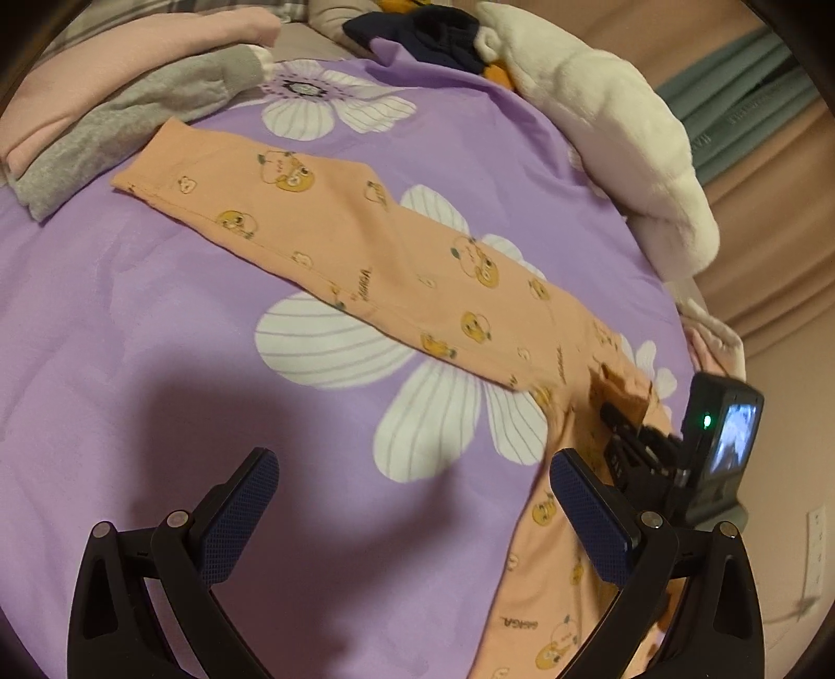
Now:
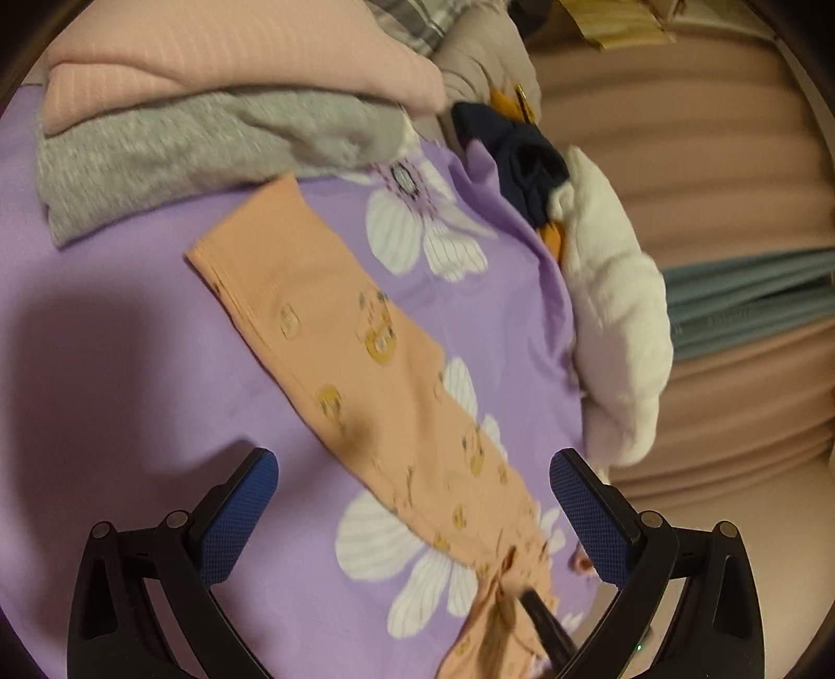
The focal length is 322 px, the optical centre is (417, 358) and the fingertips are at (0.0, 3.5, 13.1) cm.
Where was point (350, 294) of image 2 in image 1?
[247, 157]
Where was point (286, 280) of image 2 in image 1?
[182, 167]
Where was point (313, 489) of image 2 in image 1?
[225, 288]
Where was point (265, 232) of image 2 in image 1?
[161, 151]
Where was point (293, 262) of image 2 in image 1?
[189, 158]
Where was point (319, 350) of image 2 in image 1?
[219, 194]
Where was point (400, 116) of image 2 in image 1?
[244, 47]
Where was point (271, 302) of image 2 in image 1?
[171, 181]
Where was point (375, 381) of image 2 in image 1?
[290, 203]
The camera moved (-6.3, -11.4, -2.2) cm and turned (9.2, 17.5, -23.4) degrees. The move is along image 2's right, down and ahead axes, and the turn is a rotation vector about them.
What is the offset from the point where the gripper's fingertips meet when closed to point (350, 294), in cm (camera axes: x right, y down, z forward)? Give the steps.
In image 1: (247, 157)
Lens distortion: too large to triangulate
Estimated depth: about 17.2 cm
Right of the camera = (x - centre x) * depth / focal length = (350 - 417) * 17.2 / 322 = -3.6 cm
Down from the camera = (y - centre y) * depth / focal length = (294 - 358) * 17.2 / 322 = -3.4 cm
From the fingertips = (right, down, depth) - fingertips = (-3.6, -3.4, 17.2) - (0.0, 3.5, 13.1) = (-3.6, -6.9, 4.1) cm
Would closing now pinch that exact spot? no
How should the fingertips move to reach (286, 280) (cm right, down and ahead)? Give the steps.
In image 1: (182, 167)
Lens distortion: too large to triangulate
Estimated depth: about 13.2 cm
Right of the camera: about -5.8 cm
Down from the camera: about -3.5 cm
From the fingertips = (right, down, depth) - fingertips = (-5.8, -3.5, 13.2) - (0.0, 3.5, 13.1) = (-5.8, -7.0, 0.1) cm
Would closing now pinch that exact spot? no
